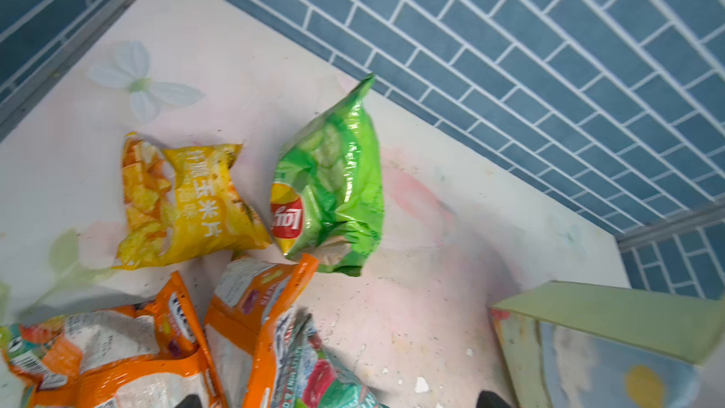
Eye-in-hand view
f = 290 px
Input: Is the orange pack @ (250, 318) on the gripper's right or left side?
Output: Left
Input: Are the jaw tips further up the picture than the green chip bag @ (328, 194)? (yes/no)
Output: No
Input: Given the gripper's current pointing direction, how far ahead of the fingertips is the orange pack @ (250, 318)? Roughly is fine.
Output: Around 10cm
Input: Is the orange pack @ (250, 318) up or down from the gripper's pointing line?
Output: Down
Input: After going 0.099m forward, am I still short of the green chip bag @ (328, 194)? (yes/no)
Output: Yes
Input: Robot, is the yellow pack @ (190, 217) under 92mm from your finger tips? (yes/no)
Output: No
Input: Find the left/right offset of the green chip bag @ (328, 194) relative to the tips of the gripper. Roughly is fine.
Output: Left by 1cm
